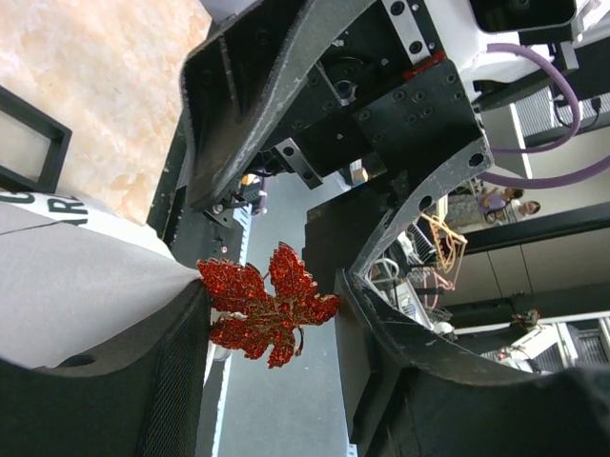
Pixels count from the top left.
Distance of the point at column 391, row 382 from the lens in centimeters? Round it. Number only.
Answer: 8
Need depth of the point at column 19, row 195 from the camera. (in centimeters) Round it. Number only.
Answer: 28
From the camera's point of view, is the point at column 412, row 415 or the point at column 605, row 321 farther away?
Answer: point at column 605, row 321
does the camera sit more than 40 cm from the point at column 172, row 97
(yes/no)
Answer: yes
